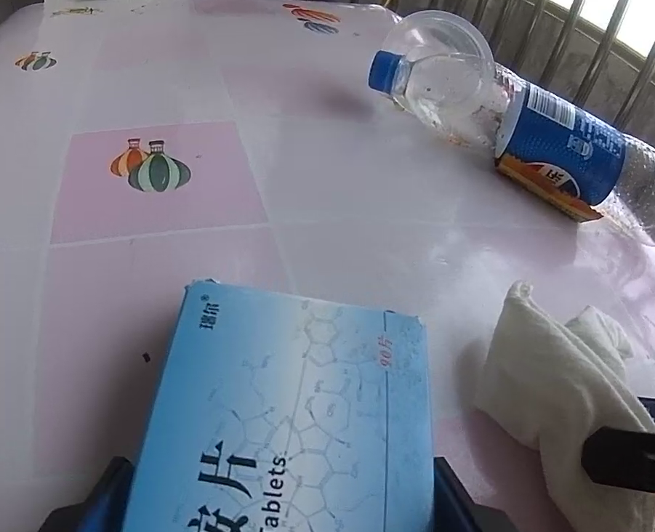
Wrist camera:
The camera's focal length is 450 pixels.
Input: Camera-wise, point 27,13 or point 182,368, which is closer?
(1) point 182,368
(2) point 27,13
Output: 1
Input: Camera-wise, point 113,256 or point 9,112, which is closer?
(1) point 113,256
(2) point 9,112
Output: 1
Input: Camera-wise, point 262,152 or point 362,84, which is closer?
(1) point 362,84
(2) point 262,152
Output: 2
Input: Depth of point 495,1 from the viewer?
(1) 49.2 inches
(2) 22.4 inches
Output: 1
Input: How far apart, point to point, are point 9,112 and point 262,152?
(1) 3.2 inches
(2) 6.9 inches
Output: 2
